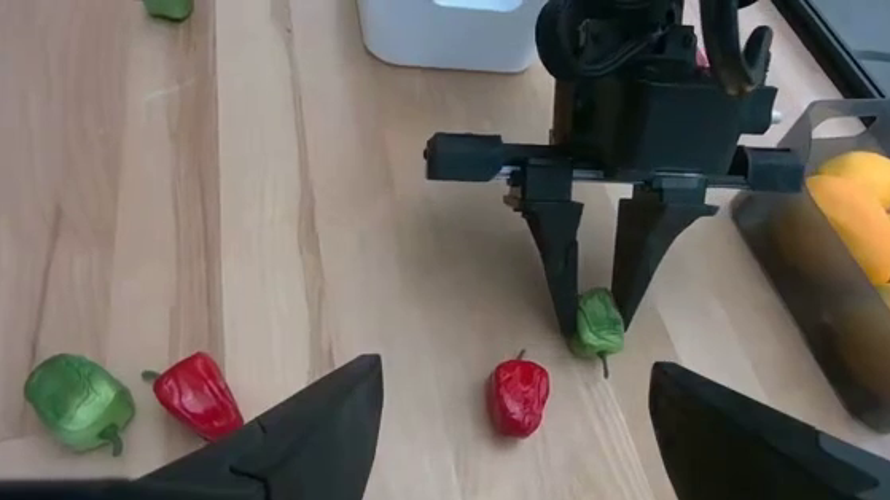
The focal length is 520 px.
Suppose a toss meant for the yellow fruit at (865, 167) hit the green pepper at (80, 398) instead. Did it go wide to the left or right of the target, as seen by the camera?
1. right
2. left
2
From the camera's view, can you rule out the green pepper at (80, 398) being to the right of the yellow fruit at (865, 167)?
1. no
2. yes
2
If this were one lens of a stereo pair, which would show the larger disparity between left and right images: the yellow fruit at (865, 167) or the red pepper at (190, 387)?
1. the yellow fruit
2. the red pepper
2
